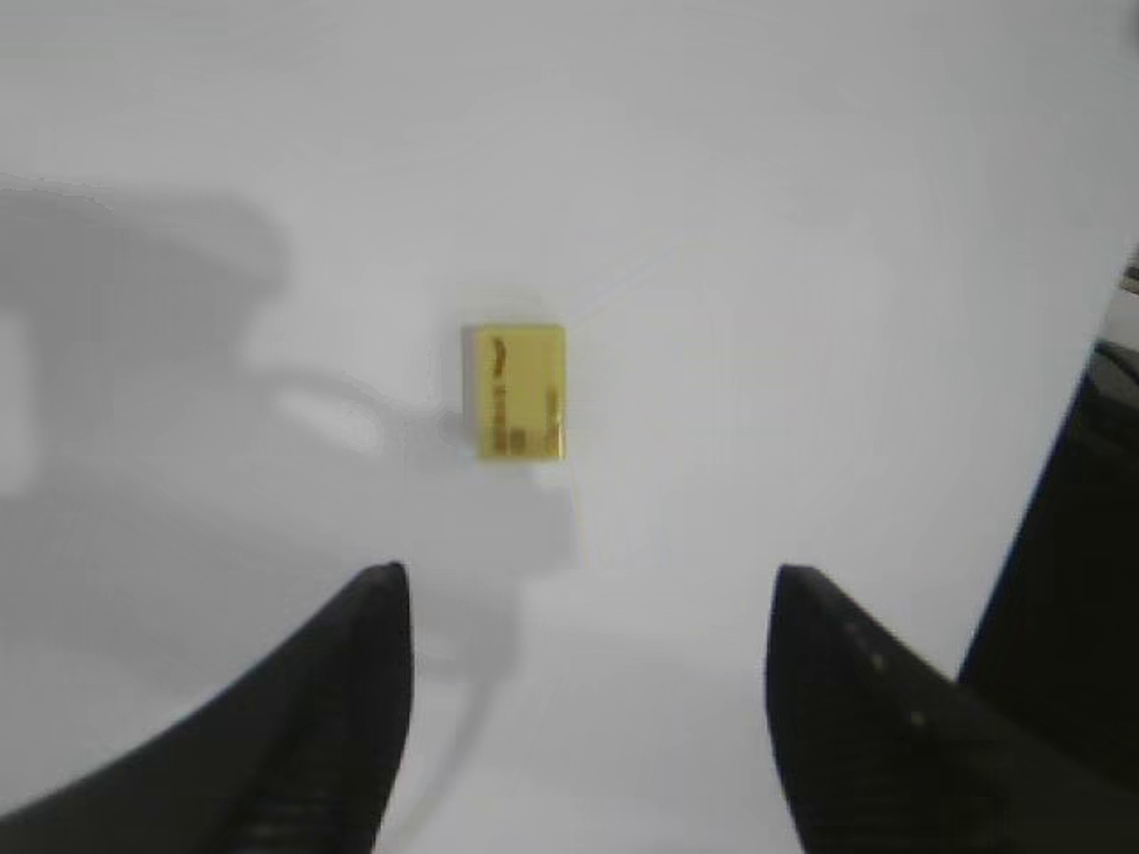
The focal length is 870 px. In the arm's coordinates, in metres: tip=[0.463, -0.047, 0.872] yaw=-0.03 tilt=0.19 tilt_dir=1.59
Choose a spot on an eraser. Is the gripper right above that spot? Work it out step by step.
Eraser: pixel (518, 390)
Where the gripper would land: (587, 465)
Offset right in the picture ~ -0.016 m
Offset up in the picture ~ 0.022 m
Picture right, in the arm's axes = (cos(yaw), sin(yaw)) = (cos(-0.03), sin(-0.03)) = (1.000, -0.030)
Picture up, in the arm's axes = (-sin(yaw), cos(yaw)) = (0.030, 1.000)
Move = offset right * picture right + offset up * picture up = -0.016 * (1.000, -0.030) + 0.022 * (0.030, 1.000) = (-0.015, 0.022) m
Target = tip + move = (0.463, -0.047) + (-0.015, 0.022) = (0.448, -0.025) m
Distance to move = sqrt((-0.015)**2 + 0.022**2) = 0.027 m
Lined up (within 0.02 m)? 0.027 >= 0.02, so no
